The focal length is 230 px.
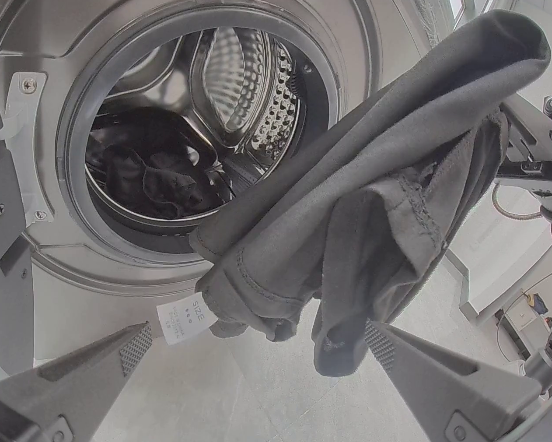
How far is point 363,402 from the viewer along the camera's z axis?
1.929 feet

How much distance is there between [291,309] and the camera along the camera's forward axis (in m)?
0.11

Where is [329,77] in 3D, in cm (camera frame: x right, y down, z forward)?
(6.1, -15.5, 22.0)

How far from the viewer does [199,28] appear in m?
0.12

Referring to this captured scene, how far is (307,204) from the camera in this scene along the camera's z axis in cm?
9.4

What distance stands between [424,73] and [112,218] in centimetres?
31.1

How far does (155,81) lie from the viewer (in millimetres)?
336

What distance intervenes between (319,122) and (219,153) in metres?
0.35

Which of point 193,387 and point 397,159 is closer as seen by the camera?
point 397,159

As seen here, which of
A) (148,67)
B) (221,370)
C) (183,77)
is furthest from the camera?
(221,370)

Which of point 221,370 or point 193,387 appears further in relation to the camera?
point 221,370

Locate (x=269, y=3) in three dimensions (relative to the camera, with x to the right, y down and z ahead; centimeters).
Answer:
(-0.1, -16.8, 13.2)

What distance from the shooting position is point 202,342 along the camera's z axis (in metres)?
0.52

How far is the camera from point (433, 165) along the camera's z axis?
3.30 inches

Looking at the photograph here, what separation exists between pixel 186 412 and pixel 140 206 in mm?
443

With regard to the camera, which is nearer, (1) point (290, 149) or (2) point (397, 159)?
(2) point (397, 159)

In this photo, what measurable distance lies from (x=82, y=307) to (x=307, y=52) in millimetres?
414

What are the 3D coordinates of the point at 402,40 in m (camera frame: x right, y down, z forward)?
(0.169, -0.228, 0.224)

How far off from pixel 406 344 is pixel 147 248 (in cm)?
27.9

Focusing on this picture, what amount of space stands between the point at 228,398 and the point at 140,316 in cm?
30.0

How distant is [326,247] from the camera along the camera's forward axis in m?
0.10

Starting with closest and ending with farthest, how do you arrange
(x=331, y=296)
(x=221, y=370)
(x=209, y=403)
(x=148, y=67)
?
(x=331, y=296)
(x=148, y=67)
(x=209, y=403)
(x=221, y=370)

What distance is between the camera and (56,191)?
136 millimetres
